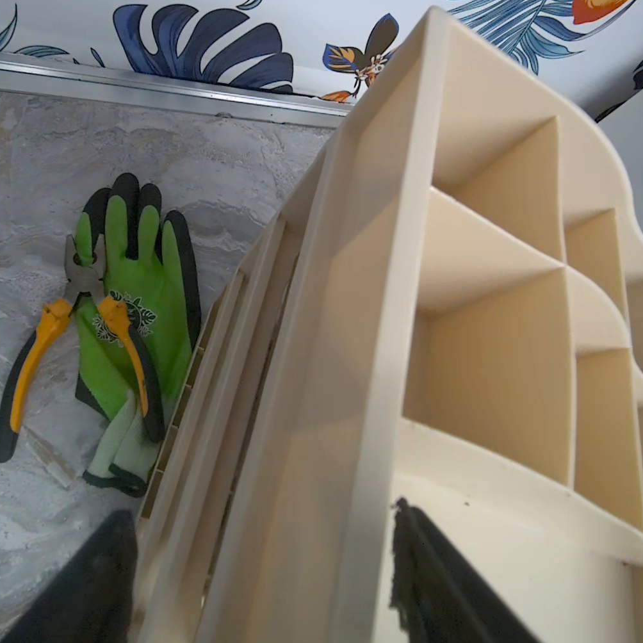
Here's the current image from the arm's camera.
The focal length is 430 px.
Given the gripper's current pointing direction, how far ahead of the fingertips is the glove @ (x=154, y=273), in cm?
Around 26 centimeters forward.
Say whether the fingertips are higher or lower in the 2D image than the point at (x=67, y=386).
In the 2D image, the fingertips appear lower than the point at (x=67, y=386).
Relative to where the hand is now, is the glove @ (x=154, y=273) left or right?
My answer: left.
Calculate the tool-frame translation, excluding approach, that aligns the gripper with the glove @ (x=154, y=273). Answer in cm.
It's 9 centimeters left and 6 centimeters down in the gripper's frame.
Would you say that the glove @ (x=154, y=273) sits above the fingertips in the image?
Yes.
